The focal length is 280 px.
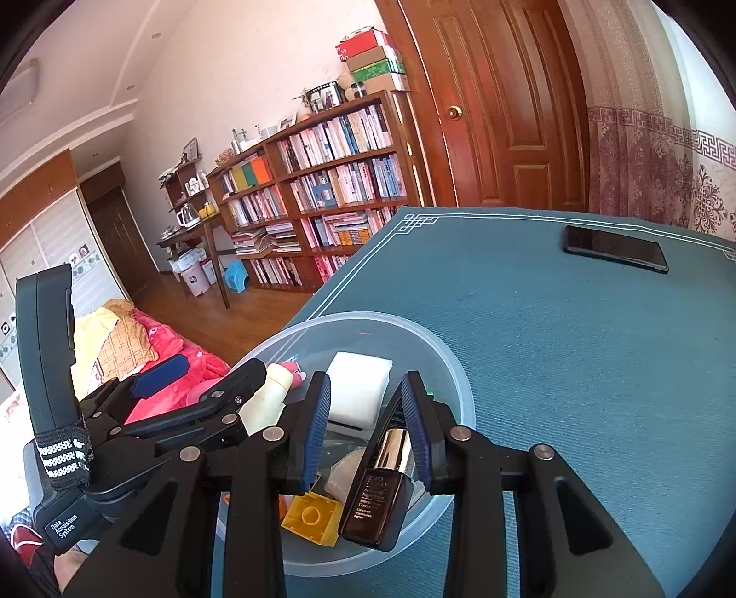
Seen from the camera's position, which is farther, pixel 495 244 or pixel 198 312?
pixel 198 312

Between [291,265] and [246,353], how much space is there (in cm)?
70.2

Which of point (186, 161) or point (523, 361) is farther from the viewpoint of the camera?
point (186, 161)

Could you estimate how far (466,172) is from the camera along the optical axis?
114.7 cm

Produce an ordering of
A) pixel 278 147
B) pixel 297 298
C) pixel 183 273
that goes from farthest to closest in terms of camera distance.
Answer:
pixel 183 273, pixel 297 298, pixel 278 147

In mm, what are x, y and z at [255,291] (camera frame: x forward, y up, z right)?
(2266, 129, -905)

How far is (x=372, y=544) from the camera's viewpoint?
0.084 metres

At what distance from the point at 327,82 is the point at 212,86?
1241 mm

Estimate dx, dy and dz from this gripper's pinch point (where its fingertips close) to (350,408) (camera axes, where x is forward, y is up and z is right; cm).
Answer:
(5.2, -3.2, -1.0)

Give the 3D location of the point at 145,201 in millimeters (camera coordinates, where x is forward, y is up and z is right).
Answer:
(3233, 1665, -3424)

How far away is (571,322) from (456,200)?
1.205 metres

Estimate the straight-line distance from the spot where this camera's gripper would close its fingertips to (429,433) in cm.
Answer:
5.7

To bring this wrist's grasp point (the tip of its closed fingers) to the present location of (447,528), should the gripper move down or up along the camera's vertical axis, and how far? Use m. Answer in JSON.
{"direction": "down", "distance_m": 0.098}

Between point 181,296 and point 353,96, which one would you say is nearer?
point 353,96

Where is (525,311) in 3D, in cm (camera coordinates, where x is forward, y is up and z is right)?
(24.9, -0.4, 16.1)

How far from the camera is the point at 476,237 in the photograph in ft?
1.281

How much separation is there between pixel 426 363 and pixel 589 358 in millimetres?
146

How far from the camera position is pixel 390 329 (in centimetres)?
24.2

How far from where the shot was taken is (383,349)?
24.3 centimetres

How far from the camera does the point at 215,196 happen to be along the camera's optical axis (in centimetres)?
188.9

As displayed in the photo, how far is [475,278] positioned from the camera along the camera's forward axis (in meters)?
0.315

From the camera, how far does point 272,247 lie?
1935 millimetres

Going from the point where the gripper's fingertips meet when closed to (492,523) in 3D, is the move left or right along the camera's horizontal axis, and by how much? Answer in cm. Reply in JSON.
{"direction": "right", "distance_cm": 2.6}

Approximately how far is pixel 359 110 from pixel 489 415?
4.389ft

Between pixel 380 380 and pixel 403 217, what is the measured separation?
0.406 metres

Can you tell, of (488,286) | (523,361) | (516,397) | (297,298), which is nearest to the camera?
(516,397)

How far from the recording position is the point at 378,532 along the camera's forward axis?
0.086 m
